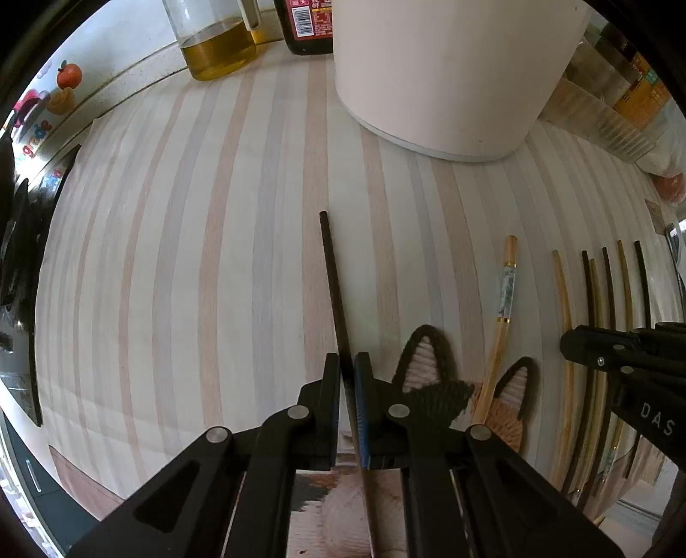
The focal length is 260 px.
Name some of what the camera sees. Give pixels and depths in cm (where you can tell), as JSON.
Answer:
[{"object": "dark sauce bottle", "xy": [309, 30]}, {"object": "oil bottle", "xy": [214, 48]}, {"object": "striped mat", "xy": [192, 257], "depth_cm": 14.0}, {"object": "tall white round container", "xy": [450, 77]}, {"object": "dark chopstick", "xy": [332, 274], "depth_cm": 13.4}]

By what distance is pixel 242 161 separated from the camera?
0.496ft

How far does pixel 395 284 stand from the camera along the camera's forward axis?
0.131 metres

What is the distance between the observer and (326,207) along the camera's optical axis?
14.1 cm

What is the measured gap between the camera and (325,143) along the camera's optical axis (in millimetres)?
150

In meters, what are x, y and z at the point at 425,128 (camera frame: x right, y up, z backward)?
(0.048, 0.097, -0.127)

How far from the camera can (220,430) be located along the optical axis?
0.203 ft

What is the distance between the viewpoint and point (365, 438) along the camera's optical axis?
0.224 ft

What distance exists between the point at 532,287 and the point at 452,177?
8.3cm

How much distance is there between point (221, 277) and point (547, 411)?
0.213m

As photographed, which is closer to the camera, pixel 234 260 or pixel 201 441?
pixel 201 441

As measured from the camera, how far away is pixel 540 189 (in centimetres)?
13.8

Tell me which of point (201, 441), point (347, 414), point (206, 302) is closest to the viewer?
point (201, 441)

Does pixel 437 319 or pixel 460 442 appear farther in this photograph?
pixel 437 319

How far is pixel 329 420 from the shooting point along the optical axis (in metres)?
0.072

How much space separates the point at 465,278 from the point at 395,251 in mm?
41

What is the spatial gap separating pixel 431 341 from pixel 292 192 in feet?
0.371

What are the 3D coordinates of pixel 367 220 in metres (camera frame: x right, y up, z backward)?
(0.013, 0.039, -0.139)
